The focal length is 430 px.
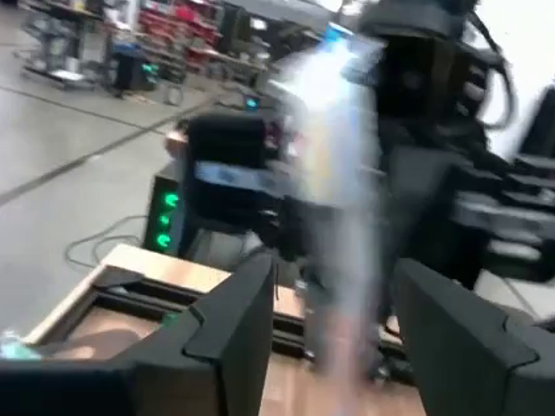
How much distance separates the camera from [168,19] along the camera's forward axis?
5.129 metres

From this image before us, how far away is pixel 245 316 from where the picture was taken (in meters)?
0.073

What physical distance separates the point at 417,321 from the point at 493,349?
0.027 meters

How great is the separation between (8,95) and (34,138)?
4.483 ft

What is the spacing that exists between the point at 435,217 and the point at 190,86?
556.1 cm

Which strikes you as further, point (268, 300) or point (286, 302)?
point (286, 302)

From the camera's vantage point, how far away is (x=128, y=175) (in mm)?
3479

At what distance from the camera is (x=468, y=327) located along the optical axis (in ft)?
0.222

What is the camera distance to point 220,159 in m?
0.217

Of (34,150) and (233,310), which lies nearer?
(233,310)

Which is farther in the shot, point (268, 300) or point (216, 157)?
point (216, 157)

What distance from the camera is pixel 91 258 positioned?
226.1cm

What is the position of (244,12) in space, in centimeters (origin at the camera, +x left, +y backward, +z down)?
(38.0, -501.6, -229.5)

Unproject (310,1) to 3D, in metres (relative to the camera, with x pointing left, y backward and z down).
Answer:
(-0.387, -4.911, -2.385)

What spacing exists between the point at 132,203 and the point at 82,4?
10.967 ft

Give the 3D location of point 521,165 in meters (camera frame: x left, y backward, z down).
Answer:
(-0.110, -0.187, -0.019)

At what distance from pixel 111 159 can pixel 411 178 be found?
12.648 ft

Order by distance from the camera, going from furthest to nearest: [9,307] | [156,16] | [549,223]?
[156,16]
[9,307]
[549,223]

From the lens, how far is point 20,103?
452.2 cm

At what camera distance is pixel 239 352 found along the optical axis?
0.226 feet

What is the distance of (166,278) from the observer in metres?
0.706

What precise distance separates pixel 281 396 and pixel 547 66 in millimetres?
5469

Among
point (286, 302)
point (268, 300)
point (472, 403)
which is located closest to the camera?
point (472, 403)
